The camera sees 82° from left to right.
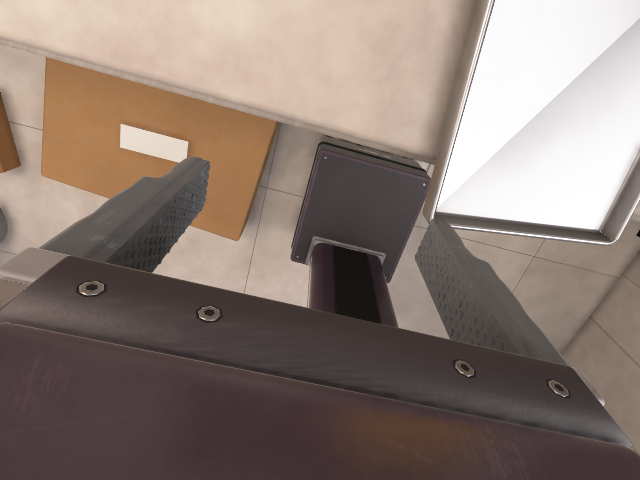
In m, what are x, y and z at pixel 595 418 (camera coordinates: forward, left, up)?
(0.070, -0.052, -0.034)

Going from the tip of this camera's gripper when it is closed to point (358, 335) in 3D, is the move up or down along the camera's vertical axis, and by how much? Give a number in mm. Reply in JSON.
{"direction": "down", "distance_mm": 33}

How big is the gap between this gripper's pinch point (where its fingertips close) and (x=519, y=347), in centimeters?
10.8

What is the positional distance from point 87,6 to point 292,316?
1.635 ft

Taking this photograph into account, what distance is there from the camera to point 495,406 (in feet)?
0.217

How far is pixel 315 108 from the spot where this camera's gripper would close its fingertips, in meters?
0.306

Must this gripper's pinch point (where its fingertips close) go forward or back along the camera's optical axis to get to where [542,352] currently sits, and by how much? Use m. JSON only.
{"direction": "back", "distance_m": 0.081}

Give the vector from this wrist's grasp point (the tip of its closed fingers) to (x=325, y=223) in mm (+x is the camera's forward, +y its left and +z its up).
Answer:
(1114, -20, 44)

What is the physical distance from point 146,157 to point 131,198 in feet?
4.227

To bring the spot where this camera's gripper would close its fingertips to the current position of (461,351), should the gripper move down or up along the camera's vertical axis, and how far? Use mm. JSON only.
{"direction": "down", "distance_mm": 37}

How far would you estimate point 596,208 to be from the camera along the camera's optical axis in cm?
50.0

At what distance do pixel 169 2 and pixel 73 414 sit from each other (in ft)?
1.561

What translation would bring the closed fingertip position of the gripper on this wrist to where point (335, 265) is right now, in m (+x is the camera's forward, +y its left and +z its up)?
(1.007, -0.051, -0.096)

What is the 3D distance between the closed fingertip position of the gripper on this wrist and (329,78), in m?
0.309

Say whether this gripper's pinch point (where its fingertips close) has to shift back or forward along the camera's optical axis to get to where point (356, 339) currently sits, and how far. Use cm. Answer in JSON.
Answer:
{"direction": "back", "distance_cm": 11.3}

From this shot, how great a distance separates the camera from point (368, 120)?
45.9 centimetres

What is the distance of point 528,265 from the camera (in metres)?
1.649

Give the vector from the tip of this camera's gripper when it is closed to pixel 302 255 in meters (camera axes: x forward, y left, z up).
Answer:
(1.174, 0.063, -0.071)

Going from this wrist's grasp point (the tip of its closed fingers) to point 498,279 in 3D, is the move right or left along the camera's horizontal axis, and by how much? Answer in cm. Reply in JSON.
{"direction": "right", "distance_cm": 6.9}

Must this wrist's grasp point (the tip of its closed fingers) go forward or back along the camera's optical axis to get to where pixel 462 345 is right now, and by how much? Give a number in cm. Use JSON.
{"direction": "back", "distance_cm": 10.6}
